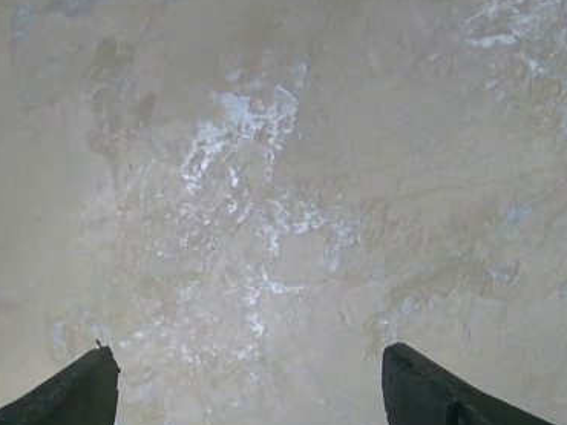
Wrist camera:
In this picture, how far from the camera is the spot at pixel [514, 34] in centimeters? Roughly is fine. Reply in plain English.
About 24 centimeters.
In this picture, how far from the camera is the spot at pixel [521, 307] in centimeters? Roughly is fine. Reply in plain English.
About 24 centimeters.
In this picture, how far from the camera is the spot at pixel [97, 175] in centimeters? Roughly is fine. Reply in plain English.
About 32 centimeters.
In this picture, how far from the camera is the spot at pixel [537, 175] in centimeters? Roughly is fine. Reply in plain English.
About 24 centimeters.
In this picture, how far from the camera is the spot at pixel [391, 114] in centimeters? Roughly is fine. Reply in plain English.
About 26 centimeters.
